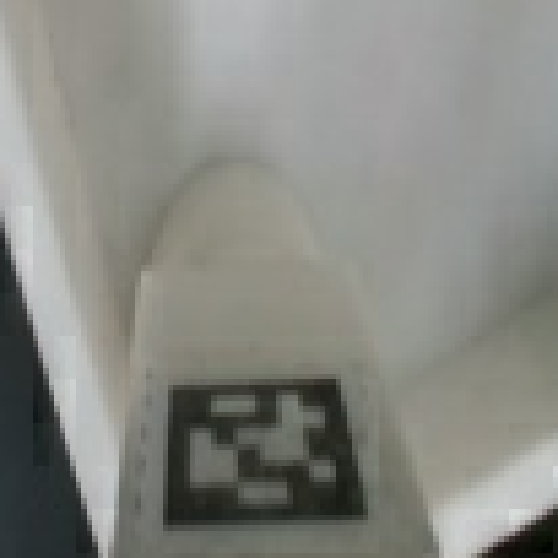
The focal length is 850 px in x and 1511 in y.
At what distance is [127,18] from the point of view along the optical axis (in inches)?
5.58

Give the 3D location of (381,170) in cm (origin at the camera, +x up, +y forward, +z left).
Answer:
(1.1, 15.1, -1.8)

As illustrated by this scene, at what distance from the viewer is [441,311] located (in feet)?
0.517

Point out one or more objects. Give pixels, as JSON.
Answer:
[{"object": "upright leg", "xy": [268, 490]}]

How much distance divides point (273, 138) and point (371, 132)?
0.055ft

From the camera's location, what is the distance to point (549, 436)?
13.8 centimetres

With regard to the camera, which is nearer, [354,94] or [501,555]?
[354,94]

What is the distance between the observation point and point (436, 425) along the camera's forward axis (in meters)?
0.154

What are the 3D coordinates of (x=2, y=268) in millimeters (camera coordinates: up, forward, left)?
(1, 152, 50)

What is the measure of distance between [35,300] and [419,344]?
71 millimetres

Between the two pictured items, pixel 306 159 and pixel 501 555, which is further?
pixel 501 555

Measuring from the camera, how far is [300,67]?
0.481 feet

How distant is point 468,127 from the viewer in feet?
0.498

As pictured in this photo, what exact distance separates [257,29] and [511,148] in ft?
0.152

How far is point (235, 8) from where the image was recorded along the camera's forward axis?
14.3cm

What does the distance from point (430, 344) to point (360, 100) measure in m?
0.029

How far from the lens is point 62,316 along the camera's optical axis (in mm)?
123

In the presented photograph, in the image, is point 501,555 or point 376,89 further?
point 501,555
